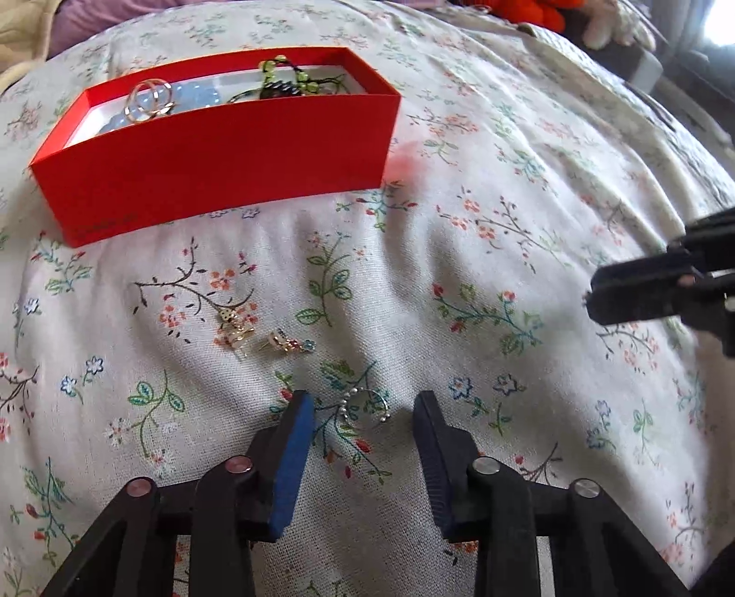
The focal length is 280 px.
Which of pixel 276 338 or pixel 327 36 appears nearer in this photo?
pixel 276 338

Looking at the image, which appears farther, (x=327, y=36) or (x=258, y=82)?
(x=327, y=36)

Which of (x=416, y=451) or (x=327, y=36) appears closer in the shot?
(x=416, y=451)

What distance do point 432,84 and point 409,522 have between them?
345 mm

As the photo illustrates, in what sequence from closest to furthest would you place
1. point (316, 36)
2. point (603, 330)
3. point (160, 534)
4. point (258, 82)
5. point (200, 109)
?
point (160, 534) → point (200, 109) → point (603, 330) → point (258, 82) → point (316, 36)

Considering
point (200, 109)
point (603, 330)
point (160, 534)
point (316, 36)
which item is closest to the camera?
point (160, 534)

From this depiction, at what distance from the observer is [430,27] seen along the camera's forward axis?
33.9 centimetres

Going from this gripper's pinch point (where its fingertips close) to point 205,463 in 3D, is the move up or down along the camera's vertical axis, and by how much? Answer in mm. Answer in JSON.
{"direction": "down", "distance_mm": 18}

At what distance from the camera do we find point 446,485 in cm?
7.1

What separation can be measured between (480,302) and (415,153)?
0.111 metres

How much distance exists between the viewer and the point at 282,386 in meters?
0.116

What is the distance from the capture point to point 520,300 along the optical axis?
0.483ft

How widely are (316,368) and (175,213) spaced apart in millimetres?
107

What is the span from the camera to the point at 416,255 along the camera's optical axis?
0.155 meters

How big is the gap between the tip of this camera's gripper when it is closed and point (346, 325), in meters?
0.029

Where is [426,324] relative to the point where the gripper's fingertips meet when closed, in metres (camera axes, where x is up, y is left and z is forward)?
(0.028, -0.025, 0.008)

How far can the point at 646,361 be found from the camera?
136 mm

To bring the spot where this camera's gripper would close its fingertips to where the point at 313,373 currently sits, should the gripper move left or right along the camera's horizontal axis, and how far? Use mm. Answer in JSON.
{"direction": "left", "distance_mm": 20}

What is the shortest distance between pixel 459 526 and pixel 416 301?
0.097 meters

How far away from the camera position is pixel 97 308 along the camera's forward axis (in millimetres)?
113

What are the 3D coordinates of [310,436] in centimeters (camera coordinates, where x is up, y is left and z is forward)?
(-4.0, 1.8, 9.9)

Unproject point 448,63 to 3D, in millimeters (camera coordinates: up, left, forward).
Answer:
(284, -93, 306)

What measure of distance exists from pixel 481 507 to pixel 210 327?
0.111 meters

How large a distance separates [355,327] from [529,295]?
8.6 cm

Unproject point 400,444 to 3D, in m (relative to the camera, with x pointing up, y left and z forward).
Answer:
(-0.047, -0.011, 0.109)

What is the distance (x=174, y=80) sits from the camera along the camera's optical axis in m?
0.151

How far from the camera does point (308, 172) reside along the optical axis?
15.7 cm
